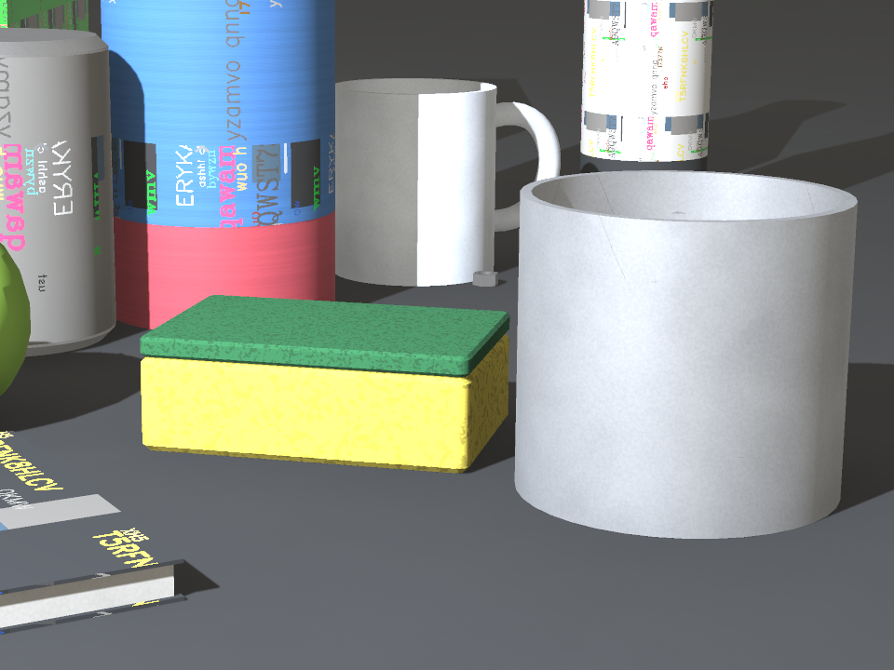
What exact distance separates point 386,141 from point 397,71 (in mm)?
960

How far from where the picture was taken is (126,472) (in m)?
0.557

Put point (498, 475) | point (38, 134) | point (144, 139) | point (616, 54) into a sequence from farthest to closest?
point (616, 54) → point (144, 139) → point (38, 134) → point (498, 475)

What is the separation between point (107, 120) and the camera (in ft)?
2.297

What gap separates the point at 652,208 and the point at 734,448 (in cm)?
9.9

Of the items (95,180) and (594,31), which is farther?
(594,31)

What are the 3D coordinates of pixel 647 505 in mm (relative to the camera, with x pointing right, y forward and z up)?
(52, 505, -44)

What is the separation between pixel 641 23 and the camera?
0.890 m

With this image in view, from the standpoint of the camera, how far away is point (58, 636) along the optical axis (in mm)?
435

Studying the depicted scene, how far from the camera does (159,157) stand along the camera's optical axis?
2.352 ft

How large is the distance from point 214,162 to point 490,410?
183 mm

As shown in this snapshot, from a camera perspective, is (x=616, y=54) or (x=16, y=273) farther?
(x=616, y=54)

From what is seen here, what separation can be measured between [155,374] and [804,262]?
0.632 ft

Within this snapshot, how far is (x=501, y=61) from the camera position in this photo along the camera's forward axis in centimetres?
185.7

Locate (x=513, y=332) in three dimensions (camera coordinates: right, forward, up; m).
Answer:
(0.025, 0.735, 0.001)

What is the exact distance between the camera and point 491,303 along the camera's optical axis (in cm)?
78.5

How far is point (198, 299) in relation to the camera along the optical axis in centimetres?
72.5
